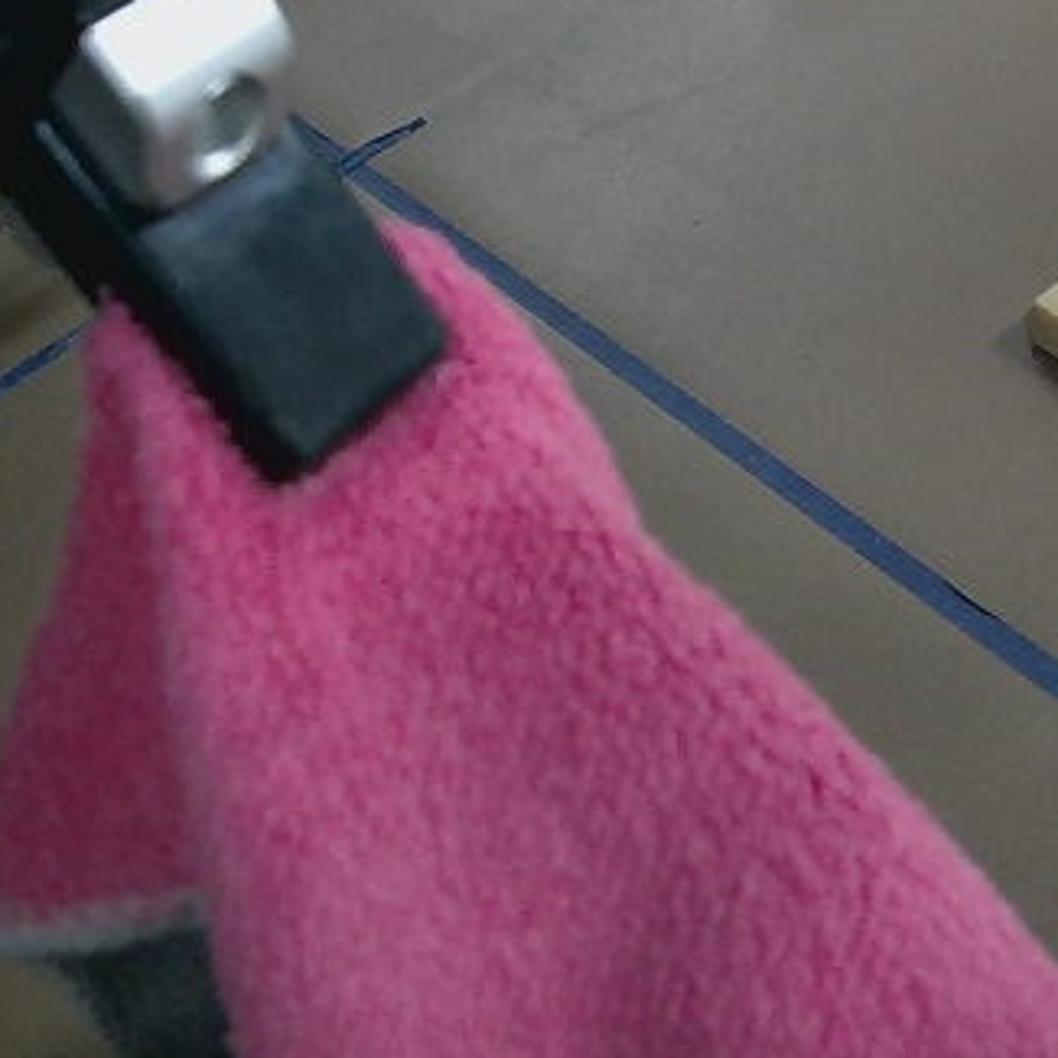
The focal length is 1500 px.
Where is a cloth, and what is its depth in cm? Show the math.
Location: (415, 815)
Endpoints: (231, 1047), (741, 622)
Apparent span = sqrt((741 - 231)^2 + (1047 - 622)^2) = 664 px
Real span ≈ 6.8 cm
Depth = focal length * real span / apparent span = 1500 * 6.8 / 664 = 15.4 cm
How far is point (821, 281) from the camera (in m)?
0.52
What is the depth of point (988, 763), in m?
0.39
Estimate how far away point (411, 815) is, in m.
0.15
